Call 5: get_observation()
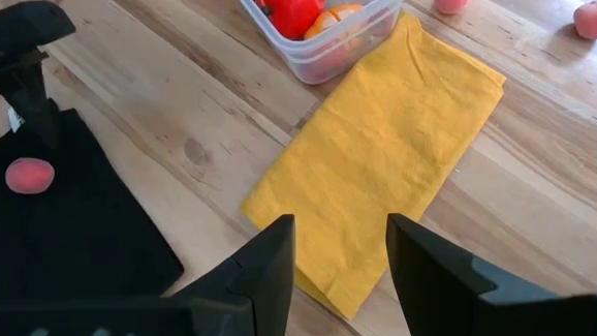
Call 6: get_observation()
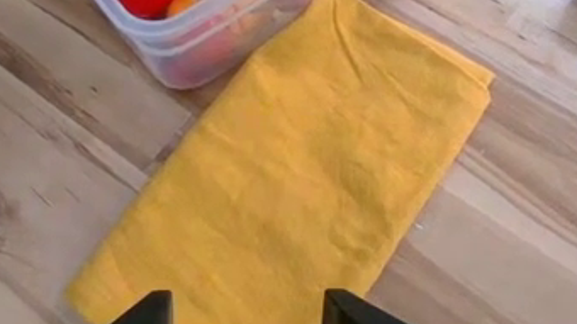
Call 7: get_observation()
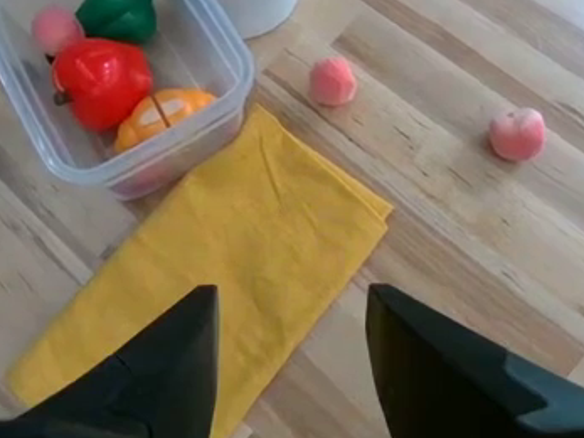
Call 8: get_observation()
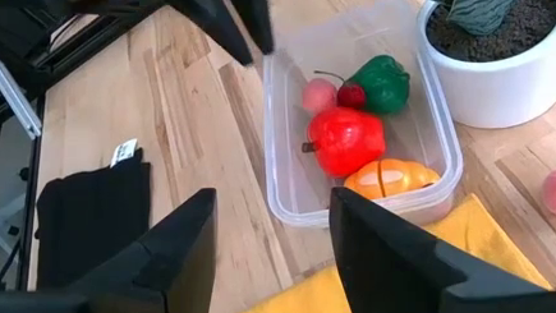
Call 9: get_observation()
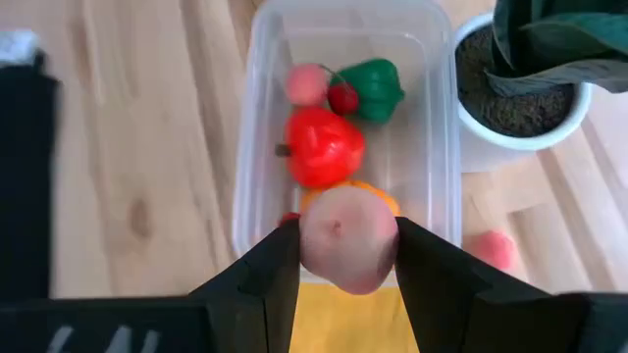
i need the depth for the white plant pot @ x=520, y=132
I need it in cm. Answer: It's 19.5 cm away.
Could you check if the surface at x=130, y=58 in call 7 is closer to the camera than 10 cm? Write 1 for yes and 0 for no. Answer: 0
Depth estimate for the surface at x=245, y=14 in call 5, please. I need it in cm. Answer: Around 35.0 cm.
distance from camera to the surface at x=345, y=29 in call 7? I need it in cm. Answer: Maybe 39.0 cm.
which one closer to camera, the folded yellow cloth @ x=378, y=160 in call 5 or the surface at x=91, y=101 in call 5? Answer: That would be the folded yellow cloth @ x=378, y=160 in call 5.
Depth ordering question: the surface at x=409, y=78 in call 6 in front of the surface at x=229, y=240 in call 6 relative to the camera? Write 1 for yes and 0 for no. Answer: 0
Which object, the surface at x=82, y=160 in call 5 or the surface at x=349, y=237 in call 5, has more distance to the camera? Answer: My answer is the surface at x=82, y=160 in call 5.
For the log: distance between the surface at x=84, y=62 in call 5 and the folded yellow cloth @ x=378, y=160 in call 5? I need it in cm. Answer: I'd say 32.5 cm.
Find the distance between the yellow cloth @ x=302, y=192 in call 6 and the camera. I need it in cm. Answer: 28.8 cm from the camera.
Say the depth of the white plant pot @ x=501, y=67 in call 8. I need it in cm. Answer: Close to 27.0 cm.
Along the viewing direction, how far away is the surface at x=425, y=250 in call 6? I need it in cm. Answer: Around 29.0 cm.
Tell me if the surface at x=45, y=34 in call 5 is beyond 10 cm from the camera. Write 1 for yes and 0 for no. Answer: 1
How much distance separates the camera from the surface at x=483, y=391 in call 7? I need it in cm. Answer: The surface at x=483, y=391 in call 7 sits about 6.6 cm away.
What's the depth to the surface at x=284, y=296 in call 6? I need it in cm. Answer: Maybe 26.2 cm.
